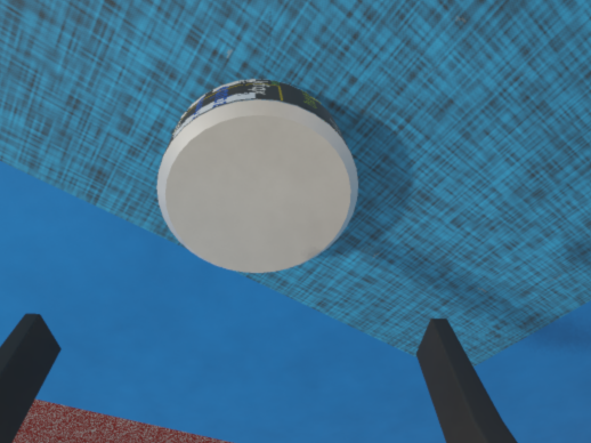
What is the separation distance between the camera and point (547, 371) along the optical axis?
12.72 inches

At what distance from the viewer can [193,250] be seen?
0.542 ft

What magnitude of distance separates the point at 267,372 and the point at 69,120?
227 millimetres

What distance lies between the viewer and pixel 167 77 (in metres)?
0.154

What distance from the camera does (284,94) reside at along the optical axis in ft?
0.472

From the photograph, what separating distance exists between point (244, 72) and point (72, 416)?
6.807 ft

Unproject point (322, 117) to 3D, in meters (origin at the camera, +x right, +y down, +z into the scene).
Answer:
(0.010, -0.040, 0.144)

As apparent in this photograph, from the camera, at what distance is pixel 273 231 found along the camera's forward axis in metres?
0.163

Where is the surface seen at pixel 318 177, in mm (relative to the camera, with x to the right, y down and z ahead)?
(9, -17, 150)

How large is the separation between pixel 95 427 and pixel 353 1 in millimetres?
2185

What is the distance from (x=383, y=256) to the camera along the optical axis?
227 mm

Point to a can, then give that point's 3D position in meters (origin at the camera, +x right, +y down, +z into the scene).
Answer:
[257, 177], at (-0.016, -0.017, 0.147)

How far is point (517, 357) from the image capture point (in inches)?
12.09

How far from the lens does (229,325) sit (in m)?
0.254
